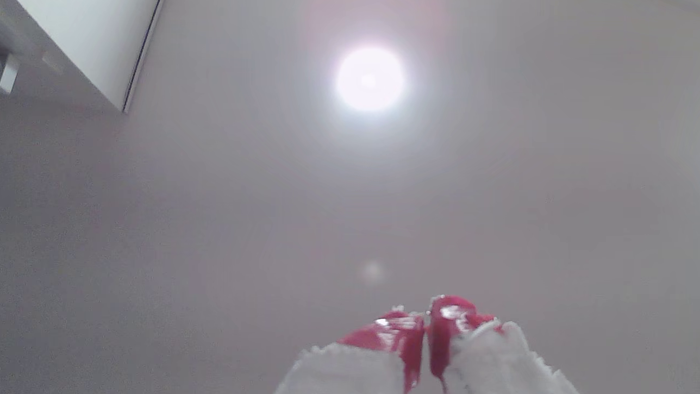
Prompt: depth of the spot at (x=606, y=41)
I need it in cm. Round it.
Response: 103 cm.

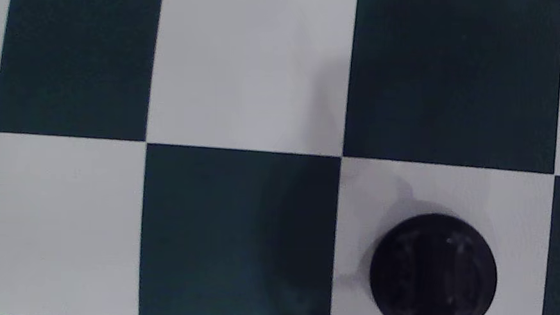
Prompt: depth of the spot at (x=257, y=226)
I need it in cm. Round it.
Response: 14 cm.

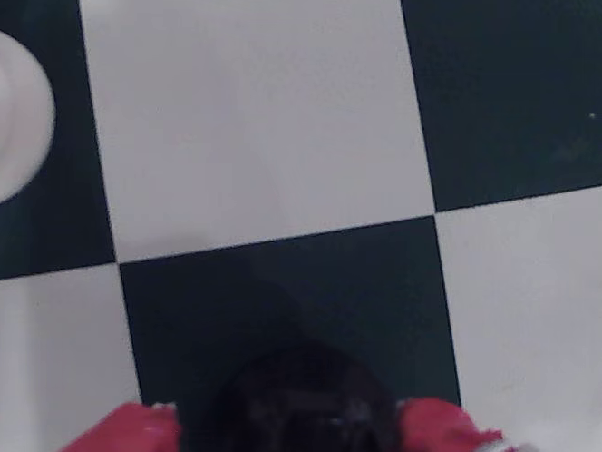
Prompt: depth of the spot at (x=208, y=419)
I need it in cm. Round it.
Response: 13 cm.

